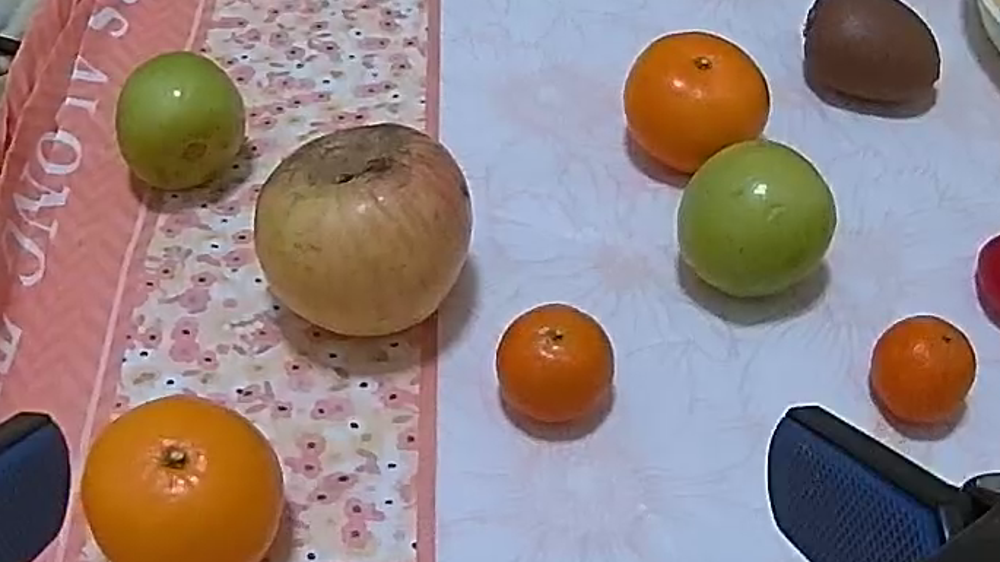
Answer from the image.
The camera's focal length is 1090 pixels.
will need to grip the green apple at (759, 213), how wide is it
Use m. roughly 0.056 m
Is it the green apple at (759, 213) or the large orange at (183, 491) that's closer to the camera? the large orange
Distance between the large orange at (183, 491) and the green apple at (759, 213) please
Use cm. Roughly 20.6 cm in a straight line.
